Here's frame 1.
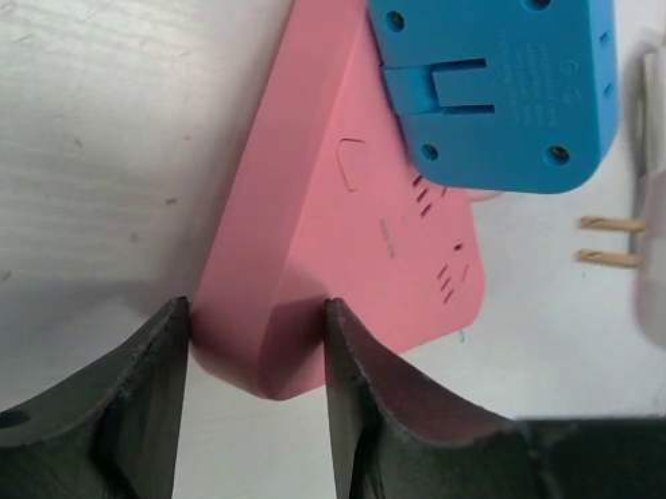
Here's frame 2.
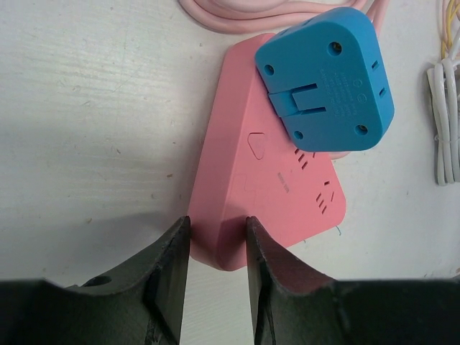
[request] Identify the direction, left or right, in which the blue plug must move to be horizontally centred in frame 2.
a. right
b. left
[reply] b.
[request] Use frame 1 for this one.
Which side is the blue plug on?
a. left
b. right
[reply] b.
